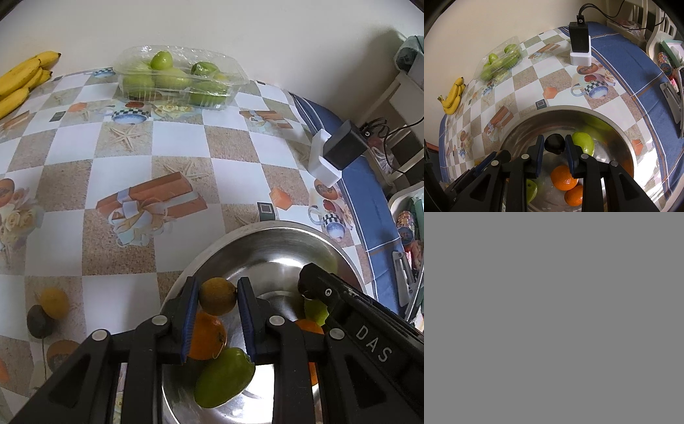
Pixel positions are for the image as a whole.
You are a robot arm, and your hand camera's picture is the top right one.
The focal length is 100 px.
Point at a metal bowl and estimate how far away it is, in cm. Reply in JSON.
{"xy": [606, 133], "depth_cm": 12.9}
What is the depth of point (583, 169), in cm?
6.6
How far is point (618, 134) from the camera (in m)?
0.112
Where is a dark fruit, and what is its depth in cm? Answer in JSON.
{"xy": [554, 144], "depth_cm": 12.0}
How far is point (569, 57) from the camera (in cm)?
22.5
